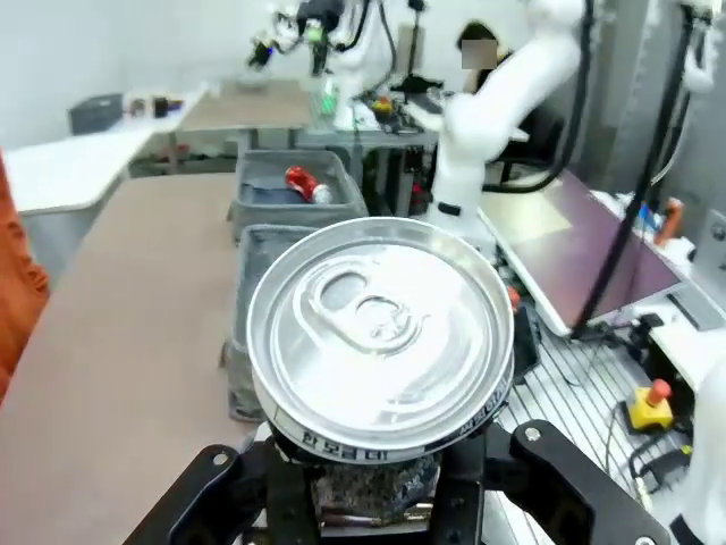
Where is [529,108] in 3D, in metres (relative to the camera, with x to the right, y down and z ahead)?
(0.332, -0.346, 0.737)

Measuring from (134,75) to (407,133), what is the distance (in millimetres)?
2274

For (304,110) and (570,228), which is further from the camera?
(304,110)

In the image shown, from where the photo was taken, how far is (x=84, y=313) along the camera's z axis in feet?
1.747

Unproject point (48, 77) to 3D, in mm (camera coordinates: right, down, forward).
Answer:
(-1690, -1074, 1511)

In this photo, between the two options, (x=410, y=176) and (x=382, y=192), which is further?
(x=382, y=192)

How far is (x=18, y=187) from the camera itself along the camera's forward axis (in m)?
0.879

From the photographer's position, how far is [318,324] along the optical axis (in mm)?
87

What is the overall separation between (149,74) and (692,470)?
350.8 centimetres

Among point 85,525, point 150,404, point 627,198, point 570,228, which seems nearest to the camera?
point 85,525

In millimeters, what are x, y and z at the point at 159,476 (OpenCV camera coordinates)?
(-219, 209, 363)

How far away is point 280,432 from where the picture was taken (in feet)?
0.276

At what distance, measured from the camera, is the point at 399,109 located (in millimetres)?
2064

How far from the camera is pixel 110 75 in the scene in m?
2.271

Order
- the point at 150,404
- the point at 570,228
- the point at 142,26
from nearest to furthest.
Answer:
the point at 150,404 < the point at 570,228 < the point at 142,26

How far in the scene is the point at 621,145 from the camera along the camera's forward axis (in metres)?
2.587

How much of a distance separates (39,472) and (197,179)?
2.511 ft

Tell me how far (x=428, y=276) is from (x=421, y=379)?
24mm

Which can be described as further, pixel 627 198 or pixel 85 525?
pixel 627 198

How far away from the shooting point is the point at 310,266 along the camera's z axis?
0.094 m

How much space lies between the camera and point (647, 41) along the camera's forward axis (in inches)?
79.76

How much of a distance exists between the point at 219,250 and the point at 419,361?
0.684 m

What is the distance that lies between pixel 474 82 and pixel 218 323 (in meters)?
2.309
